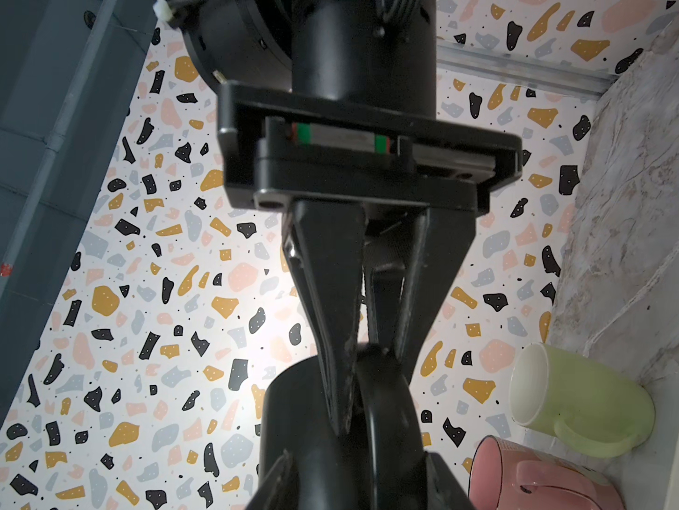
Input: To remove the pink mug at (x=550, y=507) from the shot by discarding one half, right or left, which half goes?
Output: Right
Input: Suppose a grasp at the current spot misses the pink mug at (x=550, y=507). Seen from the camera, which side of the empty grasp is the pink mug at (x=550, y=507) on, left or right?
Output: Right
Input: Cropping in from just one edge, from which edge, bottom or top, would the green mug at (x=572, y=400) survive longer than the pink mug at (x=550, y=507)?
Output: Bottom
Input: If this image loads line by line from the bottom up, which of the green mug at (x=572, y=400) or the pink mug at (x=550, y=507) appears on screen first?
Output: The pink mug
